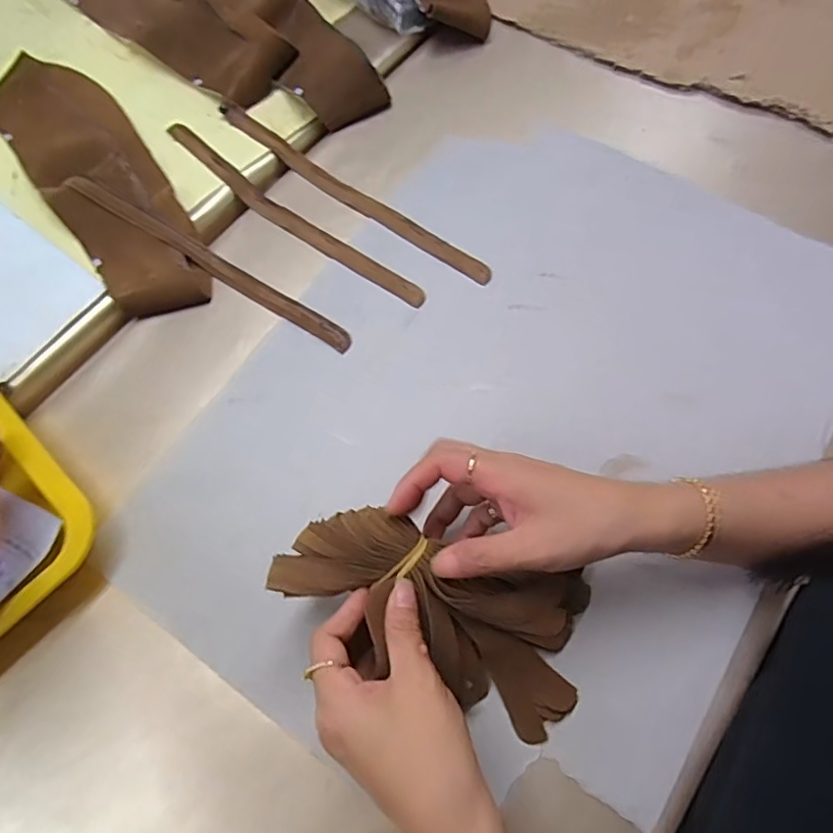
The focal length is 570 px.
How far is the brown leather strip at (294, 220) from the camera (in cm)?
51.3
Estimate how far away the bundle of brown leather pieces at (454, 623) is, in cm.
34.0
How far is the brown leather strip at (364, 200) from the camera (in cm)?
52.4
